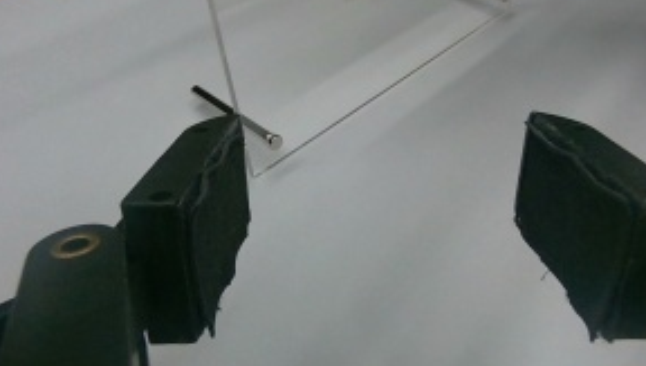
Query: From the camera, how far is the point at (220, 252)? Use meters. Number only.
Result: 0.087
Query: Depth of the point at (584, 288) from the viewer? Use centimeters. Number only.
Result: 8.3
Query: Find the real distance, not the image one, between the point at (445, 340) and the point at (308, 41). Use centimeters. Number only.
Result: 21.3
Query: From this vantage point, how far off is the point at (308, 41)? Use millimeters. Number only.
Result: 320
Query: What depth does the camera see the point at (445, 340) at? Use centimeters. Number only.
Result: 18.1
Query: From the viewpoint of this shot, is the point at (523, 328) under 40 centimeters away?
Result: Yes.
